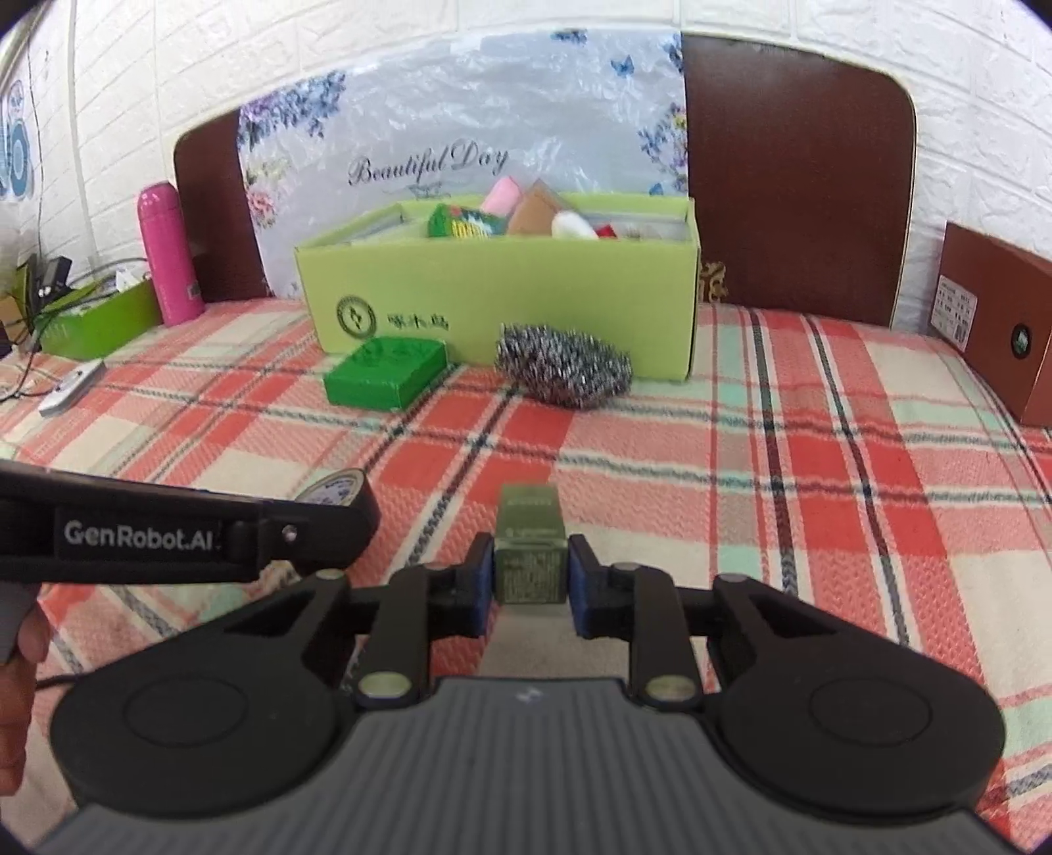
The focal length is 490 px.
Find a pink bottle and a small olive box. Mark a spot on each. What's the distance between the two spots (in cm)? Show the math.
Pink bottle: pixel (162, 227), depth ≈ 45.7 cm
Small olive box: pixel (531, 533), depth ≈ 13.3 cm
Difference across the image ≈ 55.0 cm
Depth difference = 45.7 − 13.3 = 32.4 cm
Total distance = √(difference across the image² + depth difference²) = √(55.0² + 32.4²) = 63.8 cm
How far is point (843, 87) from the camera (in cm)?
26.4
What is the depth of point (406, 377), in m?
0.28
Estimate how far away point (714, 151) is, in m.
0.34
